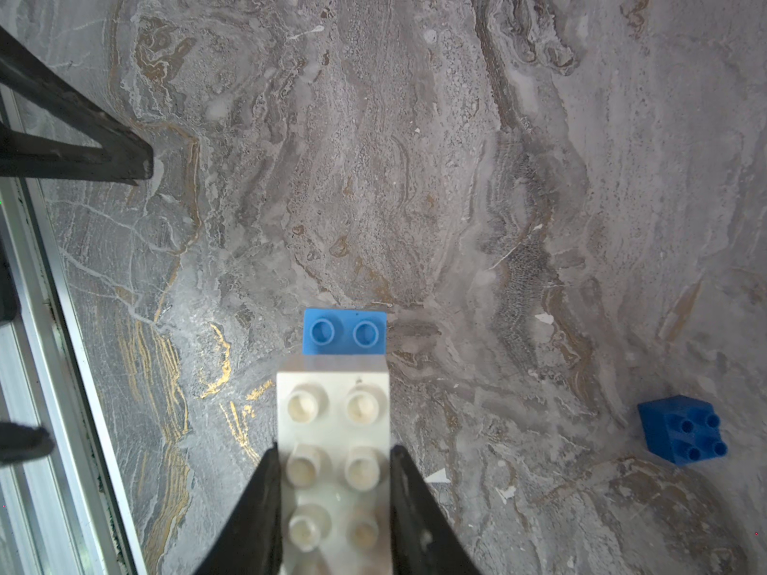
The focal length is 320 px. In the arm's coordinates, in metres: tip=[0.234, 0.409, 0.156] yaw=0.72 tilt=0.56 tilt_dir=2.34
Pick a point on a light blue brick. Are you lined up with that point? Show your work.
Light blue brick: pixel (343, 330)
Going straight down, the gripper lands at: (339, 467)
Offset right in the picture ≈ 0.001 m
Offset up in the picture ≈ 0.038 m
Picture right, in the arm's axes = (cos(yaw), sin(yaw)) = (cos(0.72), sin(0.72)) = (0.752, 0.659)
Picture up, in the arm's axes = (-sin(yaw), cos(yaw)) = (-0.659, 0.752)
Move = offset right · picture right + offset up · picture up = 0.001 · (0.752, 0.659) + 0.038 · (-0.659, 0.752) = (-0.024, 0.029) m
Target = tip + move = (0.234, 0.409) + (-0.024, 0.029) = (0.210, 0.438) m
Length of the move = √((-0.024)² + 0.029²) = 0.038 m
Lined up (within 0.02 m)? 0.038 ≥ 0.02, so no
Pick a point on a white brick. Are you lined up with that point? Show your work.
White brick: pixel (333, 393)
Going straight down, the gripper lands at: (339, 467)
Offset right in the picture ≈ -0.002 m
Offset up in the picture ≈ 0.022 m
Picture right, in the arm's axes = (cos(yaw), sin(yaw)) = (cos(0.72), sin(0.72)) = (0.752, 0.659)
Picture up, in the arm's axes = (-sin(yaw), cos(yaw)) = (-0.659, 0.752)
Move = offset right · picture right + offset up · picture up = -0.002 · (0.752, 0.659) + 0.022 · (-0.659, 0.752) = (-0.016, 0.015) m
Target = tip + move = (0.234, 0.409) + (-0.016, 0.015) = (0.218, 0.424) m
Length of the move = √((-0.016)² + 0.015²) = 0.022 m
Lined up (within 0.02 m)? 0.022 ≥ 0.02, so no
